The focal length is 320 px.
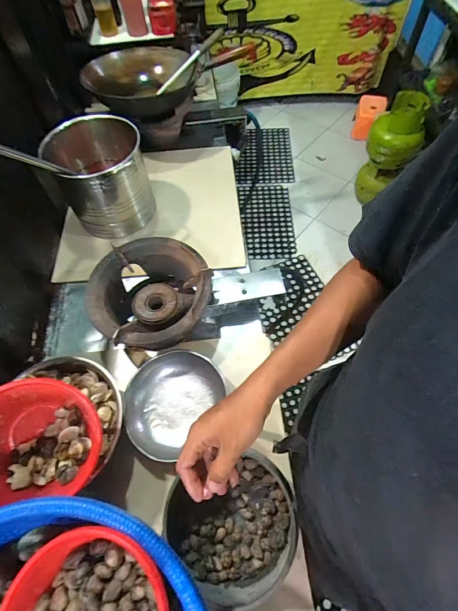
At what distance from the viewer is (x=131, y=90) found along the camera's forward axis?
4.232 feet

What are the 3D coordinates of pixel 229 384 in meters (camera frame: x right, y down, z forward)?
(0.002, 0.193, 0.793)

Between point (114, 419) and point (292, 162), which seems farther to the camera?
point (292, 162)

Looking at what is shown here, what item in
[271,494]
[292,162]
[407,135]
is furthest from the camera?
[292,162]

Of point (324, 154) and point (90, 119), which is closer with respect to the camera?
point (90, 119)

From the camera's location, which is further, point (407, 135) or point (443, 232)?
point (407, 135)

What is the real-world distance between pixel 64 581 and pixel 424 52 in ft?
8.29

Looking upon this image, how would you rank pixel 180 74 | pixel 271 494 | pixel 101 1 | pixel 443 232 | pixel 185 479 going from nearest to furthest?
pixel 443 232
pixel 185 479
pixel 271 494
pixel 180 74
pixel 101 1

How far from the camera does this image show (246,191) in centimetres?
214.0

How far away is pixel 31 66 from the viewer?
3.766 ft

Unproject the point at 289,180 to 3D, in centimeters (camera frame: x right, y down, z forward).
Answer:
(40.8, -84.4, 219.7)

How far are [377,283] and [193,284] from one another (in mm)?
534

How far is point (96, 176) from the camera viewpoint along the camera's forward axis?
0.88 metres

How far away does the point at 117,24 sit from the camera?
147.0cm

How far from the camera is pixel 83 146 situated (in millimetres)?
1001

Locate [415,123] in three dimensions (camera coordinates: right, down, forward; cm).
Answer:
(91.0, -88.8, 158.1)

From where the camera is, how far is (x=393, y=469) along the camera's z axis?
24.1cm

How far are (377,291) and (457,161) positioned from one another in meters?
0.17

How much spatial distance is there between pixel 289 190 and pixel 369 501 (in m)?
2.14

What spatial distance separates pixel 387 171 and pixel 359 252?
1778 mm

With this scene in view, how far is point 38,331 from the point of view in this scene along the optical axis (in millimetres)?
927

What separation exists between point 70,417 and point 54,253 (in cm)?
63.2

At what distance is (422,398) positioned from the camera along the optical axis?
0.687 ft
